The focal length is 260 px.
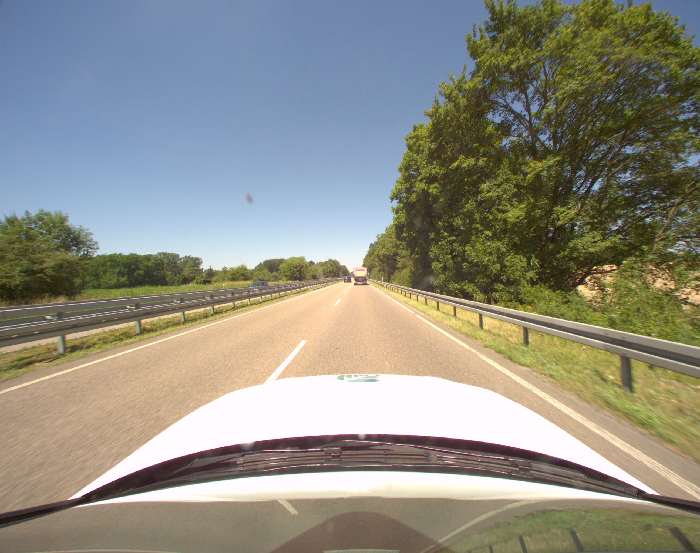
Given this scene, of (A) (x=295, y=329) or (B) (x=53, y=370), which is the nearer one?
(B) (x=53, y=370)

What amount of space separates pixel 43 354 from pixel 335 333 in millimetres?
6373

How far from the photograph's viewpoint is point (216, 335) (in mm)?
7173

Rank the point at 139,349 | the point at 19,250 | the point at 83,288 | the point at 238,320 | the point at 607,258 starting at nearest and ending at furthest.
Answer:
the point at 139,349 < the point at 238,320 < the point at 607,258 < the point at 19,250 < the point at 83,288

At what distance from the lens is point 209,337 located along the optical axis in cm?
694

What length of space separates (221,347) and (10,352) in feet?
14.4

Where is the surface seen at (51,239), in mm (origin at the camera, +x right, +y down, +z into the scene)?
(-24796, -2819, 21418)

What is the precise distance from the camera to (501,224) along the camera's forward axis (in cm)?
1175

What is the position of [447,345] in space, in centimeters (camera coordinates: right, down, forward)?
(203, 153, 575)

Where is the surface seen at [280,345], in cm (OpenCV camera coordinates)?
(-171, 160, 600)

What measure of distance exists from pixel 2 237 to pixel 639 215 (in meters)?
39.5

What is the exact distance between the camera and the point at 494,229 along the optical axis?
39.2 feet

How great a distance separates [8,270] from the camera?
18148 mm

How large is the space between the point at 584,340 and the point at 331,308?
10.3 m

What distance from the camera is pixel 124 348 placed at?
597cm

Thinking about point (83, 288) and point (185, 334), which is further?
point (83, 288)

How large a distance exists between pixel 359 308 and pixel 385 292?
1307 cm

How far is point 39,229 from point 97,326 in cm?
2726

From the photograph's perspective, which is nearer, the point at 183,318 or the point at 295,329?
the point at 295,329

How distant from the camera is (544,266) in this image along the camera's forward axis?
13.0 m

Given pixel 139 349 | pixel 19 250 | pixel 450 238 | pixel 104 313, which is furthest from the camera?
pixel 19 250

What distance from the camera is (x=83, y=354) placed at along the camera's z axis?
18.0 feet

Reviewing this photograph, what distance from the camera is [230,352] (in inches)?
214
